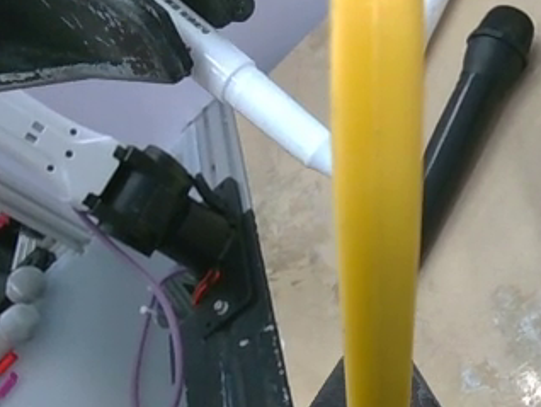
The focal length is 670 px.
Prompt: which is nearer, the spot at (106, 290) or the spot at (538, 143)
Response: The spot at (538, 143).

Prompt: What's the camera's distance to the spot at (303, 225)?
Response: 24.6 inches.

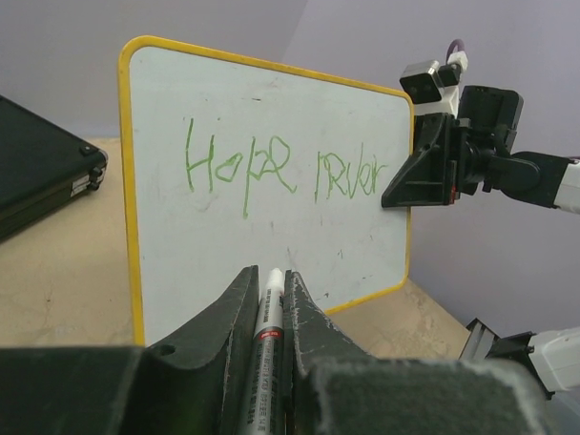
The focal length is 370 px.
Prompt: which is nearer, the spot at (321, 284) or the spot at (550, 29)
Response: The spot at (321, 284).

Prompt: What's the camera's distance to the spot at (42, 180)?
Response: 17.4 inches.

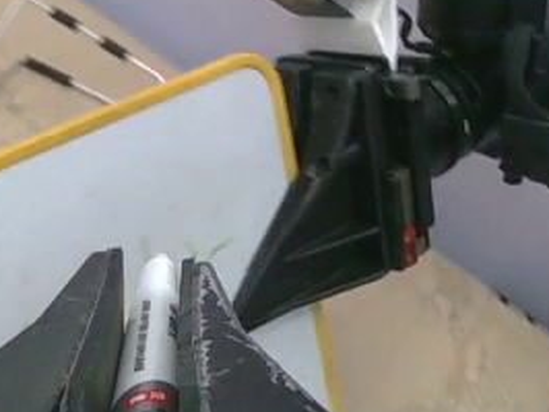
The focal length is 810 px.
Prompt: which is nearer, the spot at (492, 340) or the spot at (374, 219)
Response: The spot at (374, 219).

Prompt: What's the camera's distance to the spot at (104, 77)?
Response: 31.7 inches.

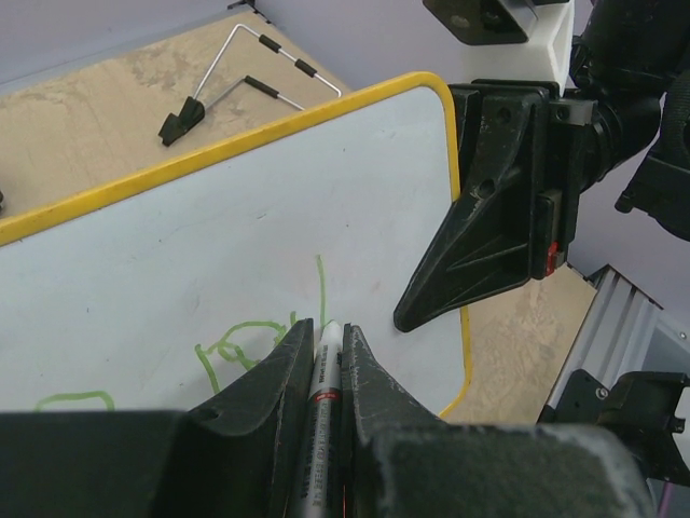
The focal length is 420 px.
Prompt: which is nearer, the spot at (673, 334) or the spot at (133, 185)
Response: The spot at (133, 185).

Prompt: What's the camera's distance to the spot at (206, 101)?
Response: 22.1 inches.

